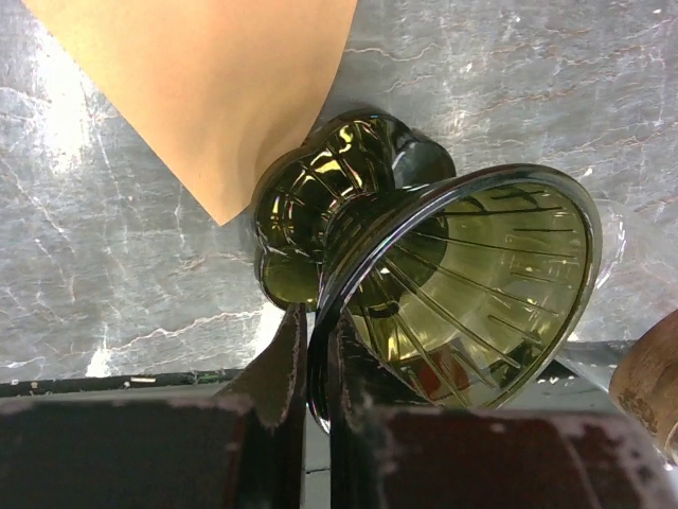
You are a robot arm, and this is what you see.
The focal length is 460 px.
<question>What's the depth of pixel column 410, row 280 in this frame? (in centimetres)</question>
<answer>19.2 cm</answer>
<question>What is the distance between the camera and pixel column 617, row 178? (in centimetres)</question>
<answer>24.8 cm</answer>
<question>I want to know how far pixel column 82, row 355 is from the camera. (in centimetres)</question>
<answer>20.3 cm</answer>
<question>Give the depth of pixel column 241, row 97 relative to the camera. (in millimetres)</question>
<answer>164 mm</answer>
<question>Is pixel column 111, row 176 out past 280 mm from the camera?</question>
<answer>No</answer>
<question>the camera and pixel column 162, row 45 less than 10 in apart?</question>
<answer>Yes</answer>
